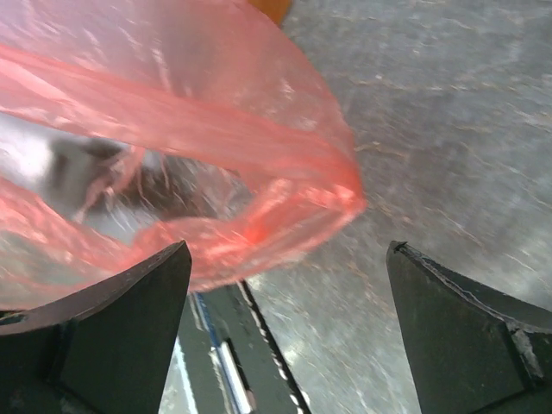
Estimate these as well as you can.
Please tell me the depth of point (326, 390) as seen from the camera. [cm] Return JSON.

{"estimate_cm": 24.6}

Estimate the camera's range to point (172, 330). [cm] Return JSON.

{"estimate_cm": 12.9}

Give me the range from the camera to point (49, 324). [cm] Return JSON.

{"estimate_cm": 7.1}

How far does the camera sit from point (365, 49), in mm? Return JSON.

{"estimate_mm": 303}

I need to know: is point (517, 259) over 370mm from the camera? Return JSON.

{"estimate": false}

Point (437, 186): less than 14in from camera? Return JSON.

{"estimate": true}

